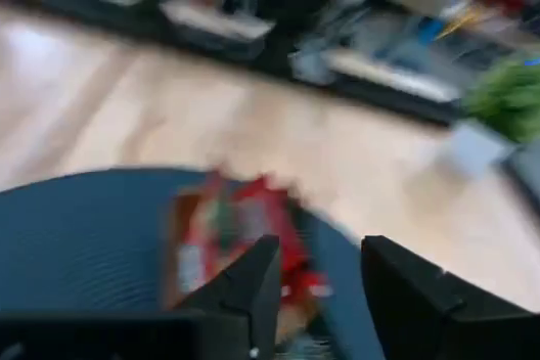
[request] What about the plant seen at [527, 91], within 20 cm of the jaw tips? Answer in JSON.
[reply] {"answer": false}
